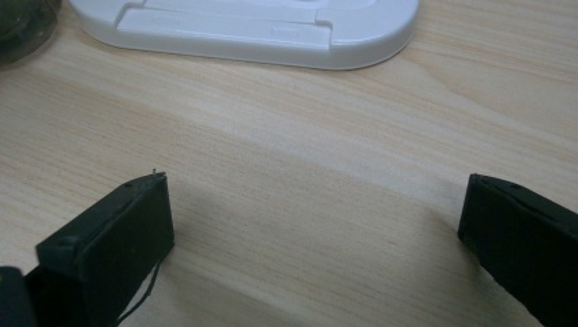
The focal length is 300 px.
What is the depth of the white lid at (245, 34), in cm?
13.6
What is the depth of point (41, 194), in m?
0.105
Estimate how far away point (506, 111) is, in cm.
12.0
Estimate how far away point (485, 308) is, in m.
0.087
